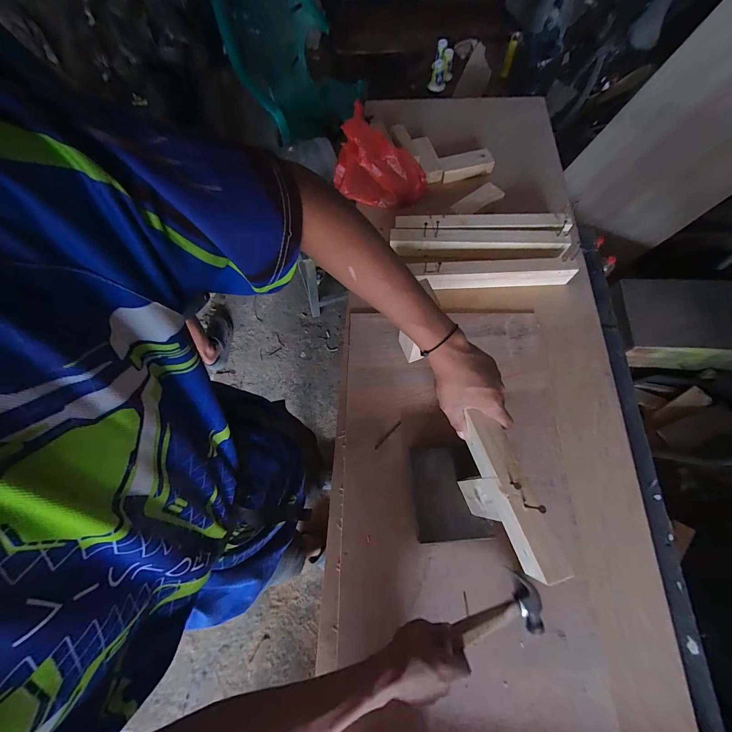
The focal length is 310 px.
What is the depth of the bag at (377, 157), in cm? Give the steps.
Edge pixels: (342, 125), (416, 201)
Real size ≈ 28.0 cm
Size in the image = sqrt((416 - 342)^2 + (201 - 125)^2) = 106 px
Depth = focal length * real size / size in the image = 310 * 28.0 / 106 = 81.9 cm
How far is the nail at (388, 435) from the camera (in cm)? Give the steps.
Edge pixels: (401, 420), (374, 448)
Real size ≈ 8.0 cm
Size in the image = sqrt((401 - 374)^2 + (448 - 420)^2) = 39 px
Depth = focal length * real size / size in the image = 310 * 8.0 / 39 = 63.6 cm
